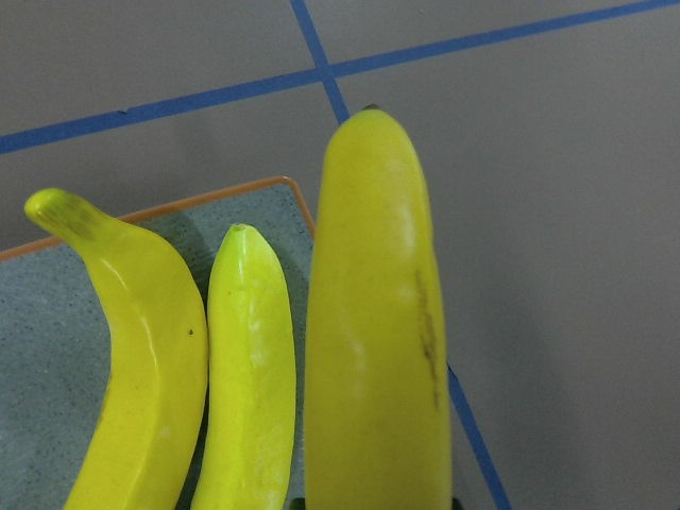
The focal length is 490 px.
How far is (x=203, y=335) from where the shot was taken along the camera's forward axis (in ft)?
0.712

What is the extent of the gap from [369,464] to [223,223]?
0.514 ft

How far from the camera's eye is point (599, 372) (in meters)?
0.375

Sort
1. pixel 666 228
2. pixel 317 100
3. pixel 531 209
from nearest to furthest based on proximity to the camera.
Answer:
1. pixel 317 100
2. pixel 531 209
3. pixel 666 228

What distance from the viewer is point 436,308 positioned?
0.139m

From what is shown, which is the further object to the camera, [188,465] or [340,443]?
[188,465]

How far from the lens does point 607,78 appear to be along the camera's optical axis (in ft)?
1.411

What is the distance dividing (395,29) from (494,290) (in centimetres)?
20.7

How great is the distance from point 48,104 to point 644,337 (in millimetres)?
454

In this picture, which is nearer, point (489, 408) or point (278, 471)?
point (278, 471)

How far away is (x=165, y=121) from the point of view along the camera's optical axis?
0.992 feet

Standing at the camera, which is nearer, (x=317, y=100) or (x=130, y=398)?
(x=130, y=398)

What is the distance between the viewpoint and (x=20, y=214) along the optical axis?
269 millimetres

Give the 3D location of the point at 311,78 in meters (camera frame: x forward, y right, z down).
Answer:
(0.339, -0.020, -0.123)

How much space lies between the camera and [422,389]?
0.126m

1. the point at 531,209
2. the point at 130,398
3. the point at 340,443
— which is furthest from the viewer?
the point at 531,209

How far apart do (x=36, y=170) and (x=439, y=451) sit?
26.5cm

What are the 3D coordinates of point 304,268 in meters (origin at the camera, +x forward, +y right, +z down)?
(0.253, -0.018, 0.006)

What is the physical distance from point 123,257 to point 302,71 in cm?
19.9

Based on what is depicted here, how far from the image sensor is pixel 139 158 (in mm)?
294

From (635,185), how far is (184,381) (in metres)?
0.399

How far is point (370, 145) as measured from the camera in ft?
0.521

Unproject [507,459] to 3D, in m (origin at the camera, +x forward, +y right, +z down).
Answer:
(0.338, 0.115, 0.139)
